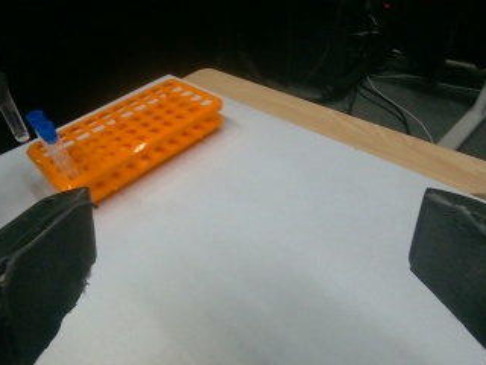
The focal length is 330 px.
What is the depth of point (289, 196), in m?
0.377
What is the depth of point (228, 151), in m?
0.450
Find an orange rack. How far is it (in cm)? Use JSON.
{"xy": [142, 130], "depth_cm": 42.3}
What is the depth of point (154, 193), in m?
0.403
